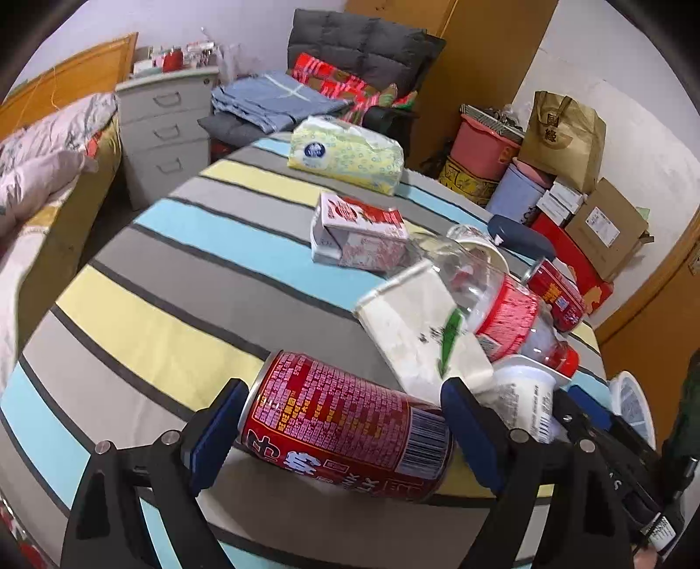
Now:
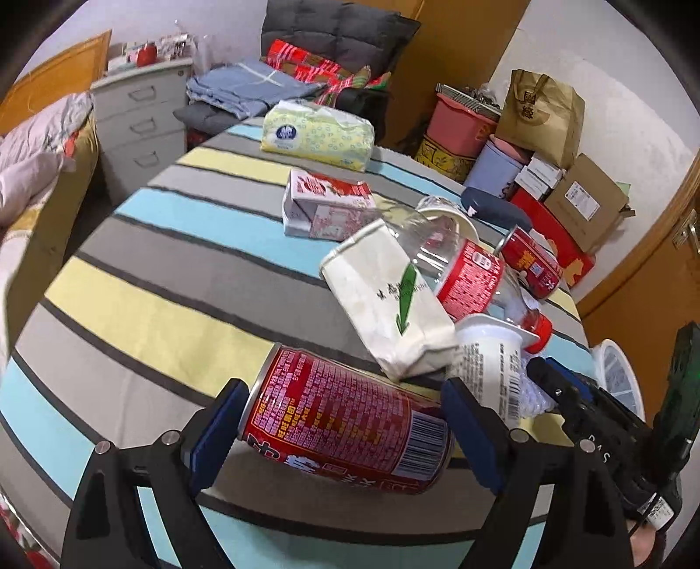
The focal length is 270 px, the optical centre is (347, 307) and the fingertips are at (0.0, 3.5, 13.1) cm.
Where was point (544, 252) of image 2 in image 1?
[569, 285]
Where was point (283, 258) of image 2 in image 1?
[310, 287]
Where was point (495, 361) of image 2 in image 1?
[529, 402]
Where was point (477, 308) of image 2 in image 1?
[513, 348]
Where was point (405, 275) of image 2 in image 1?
[450, 320]
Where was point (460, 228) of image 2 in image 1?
[491, 261]
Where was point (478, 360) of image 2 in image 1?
[513, 400]
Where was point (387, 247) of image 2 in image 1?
[432, 290]
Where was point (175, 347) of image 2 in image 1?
[193, 375]
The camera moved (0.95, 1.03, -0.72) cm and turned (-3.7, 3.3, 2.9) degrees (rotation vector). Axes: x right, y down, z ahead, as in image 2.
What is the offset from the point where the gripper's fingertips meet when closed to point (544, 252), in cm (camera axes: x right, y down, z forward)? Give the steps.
Match in image 1: (569, 285)
Lens distortion: too large to triangulate
Estimated depth ≈ 23.8 cm
Right of the camera ≈ 22.2 cm
Down from the camera ≈ -6.1 cm
From the fingertips = (right, down, depth) - fingertips = (22.2, -6.1, 23.8) - (0.0, 3.5, 13.1) = (22.2, -9.6, 10.7) cm
Between the fingers? no
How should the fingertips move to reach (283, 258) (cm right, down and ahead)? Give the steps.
Match in image 1: (310, 287)
Lens distortion: too large to triangulate
Estimated depth ≈ 18.5 cm
Right of the camera = (x - centre x) · depth / focal length = (283 - 347) · 18.5 / 270 = -4.4 cm
Down from the camera = (y - centre y) · depth / focal length = (258 - 307) · 18.5 / 270 = -3.4 cm
From the fingertips = (right, down, depth) - fingertips = (-4.4, -3.4, 18.5) - (0.0, 3.5, 13.1) = (-4.4, -6.9, 5.4) cm
Between the fingers? no
